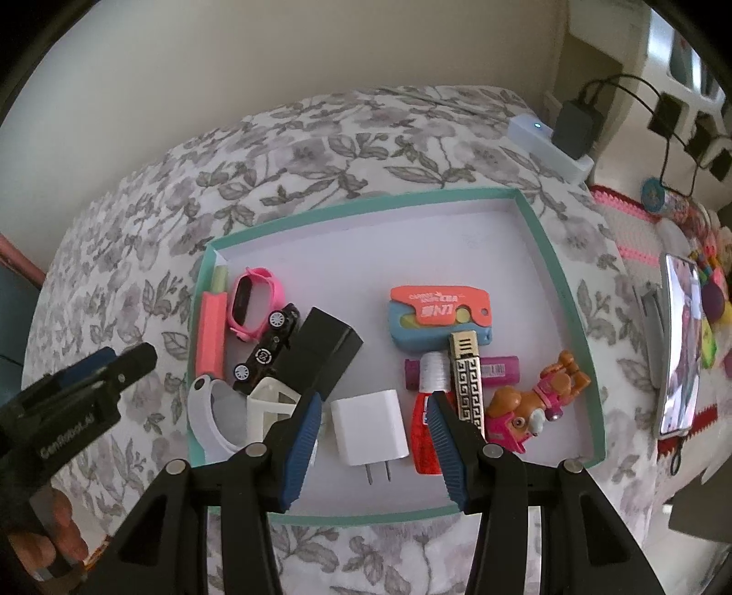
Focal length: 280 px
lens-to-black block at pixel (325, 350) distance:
6.4 inches
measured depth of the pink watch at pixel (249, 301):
9.0 inches
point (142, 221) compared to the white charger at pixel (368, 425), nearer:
the white charger at pixel (368, 425)
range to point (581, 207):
9.0 inches
